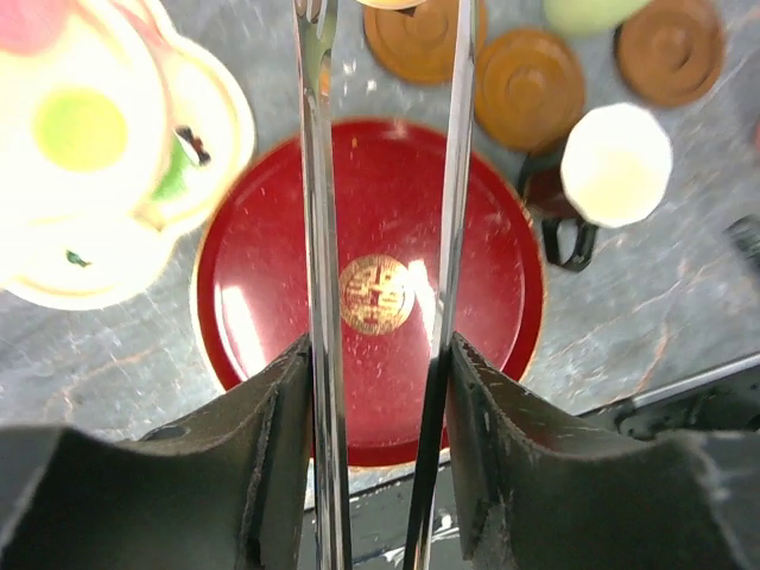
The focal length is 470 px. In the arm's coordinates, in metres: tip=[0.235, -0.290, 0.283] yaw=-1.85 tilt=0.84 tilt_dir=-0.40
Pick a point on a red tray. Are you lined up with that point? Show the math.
Red tray: pixel (252, 296)
Spot straight below the gripper: (340, 300)
Offset right in the picture ≈ -0.077 m
Offset up in the picture ≈ 0.003 m
Picture right, in the arm's axes = (cos(yaw), sin(yaw)) = (cos(-1.85), sin(-1.85)) = (-0.276, -0.961)
Picture up, in the arm's axes = (-sin(yaw), cos(yaw)) = (0.961, -0.276)
Move = offset right × picture right + offset up × picture up = -0.077 × (-0.276, -0.961) + 0.003 × (0.961, -0.276) = (0.024, 0.073) m
New position = tip + move = (0.235, -0.290) + (0.024, 0.073) = (0.259, -0.217) m
Length of the move = √(0.024² + 0.073²) = 0.077 m
Lined up (within 0.02 m)? 0.077 ≥ 0.02, so no
